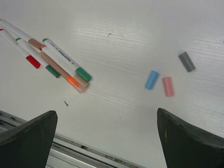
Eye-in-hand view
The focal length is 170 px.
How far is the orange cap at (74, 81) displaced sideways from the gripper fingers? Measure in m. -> Close to 0.065 meters to the left.
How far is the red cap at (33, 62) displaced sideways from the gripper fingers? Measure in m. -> Close to 0.158 meters to the left.
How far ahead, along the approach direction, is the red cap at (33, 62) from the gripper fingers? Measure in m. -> Approx. 0.195 meters.
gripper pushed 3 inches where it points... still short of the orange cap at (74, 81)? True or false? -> true
